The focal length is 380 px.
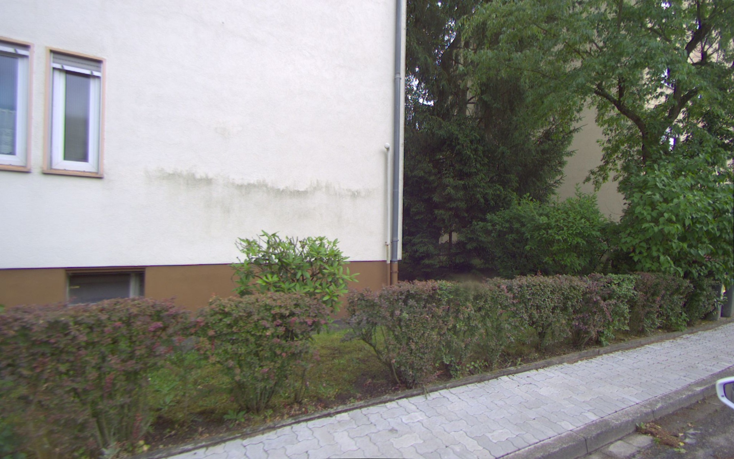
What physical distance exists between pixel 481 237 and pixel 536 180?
3.29 meters

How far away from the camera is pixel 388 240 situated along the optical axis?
660 centimetres

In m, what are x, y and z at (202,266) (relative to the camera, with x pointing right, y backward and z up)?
(-2.27, -5.11, -0.45)

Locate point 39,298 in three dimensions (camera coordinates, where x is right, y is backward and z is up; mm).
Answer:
(-3743, -4260, -716)

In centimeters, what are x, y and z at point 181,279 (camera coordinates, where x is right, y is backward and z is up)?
(-250, -500, -60)

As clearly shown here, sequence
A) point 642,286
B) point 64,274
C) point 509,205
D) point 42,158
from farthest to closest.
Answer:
point 509,205 → point 642,286 → point 64,274 → point 42,158

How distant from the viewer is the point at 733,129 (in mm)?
8331

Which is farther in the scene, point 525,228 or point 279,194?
point 525,228

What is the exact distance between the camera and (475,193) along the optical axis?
952 centimetres

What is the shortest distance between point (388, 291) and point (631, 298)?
3.54 meters

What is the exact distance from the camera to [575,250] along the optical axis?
21.6 feet

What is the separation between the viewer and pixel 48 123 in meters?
4.36

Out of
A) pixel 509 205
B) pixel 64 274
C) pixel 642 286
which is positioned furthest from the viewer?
pixel 509 205

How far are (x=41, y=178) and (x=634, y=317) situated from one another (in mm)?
7890

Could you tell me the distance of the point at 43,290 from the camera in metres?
4.29

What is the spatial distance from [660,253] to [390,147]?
15.5 ft

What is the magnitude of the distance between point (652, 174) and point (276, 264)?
5.43 metres

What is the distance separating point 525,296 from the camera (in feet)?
13.3

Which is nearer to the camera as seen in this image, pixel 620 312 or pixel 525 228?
pixel 620 312

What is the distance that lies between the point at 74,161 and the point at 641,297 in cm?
771

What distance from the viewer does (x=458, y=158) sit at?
10.0 metres

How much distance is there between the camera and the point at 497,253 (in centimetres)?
824
